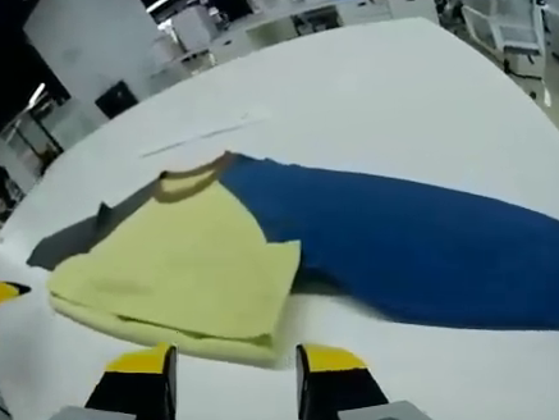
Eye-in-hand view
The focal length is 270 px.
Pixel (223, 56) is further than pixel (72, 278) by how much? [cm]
about 178.5 centimetres

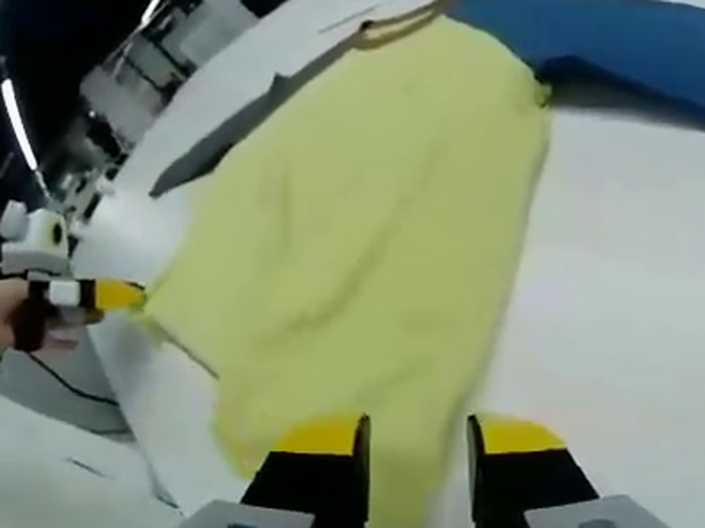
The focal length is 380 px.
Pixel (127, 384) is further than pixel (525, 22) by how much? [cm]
about 11.5 centimetres

